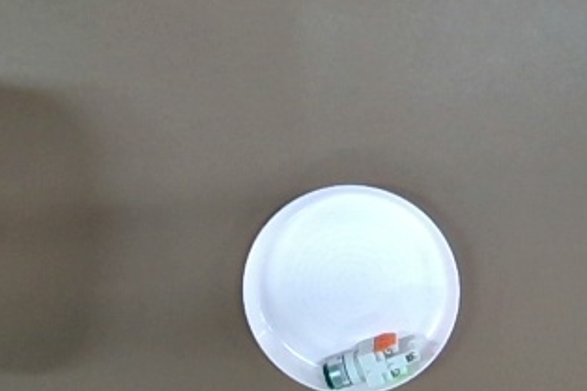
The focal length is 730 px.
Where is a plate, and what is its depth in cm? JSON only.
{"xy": [352, 264], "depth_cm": 62.3}
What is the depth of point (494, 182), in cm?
61.4
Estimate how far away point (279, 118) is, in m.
0.611
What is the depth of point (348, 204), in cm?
61.1
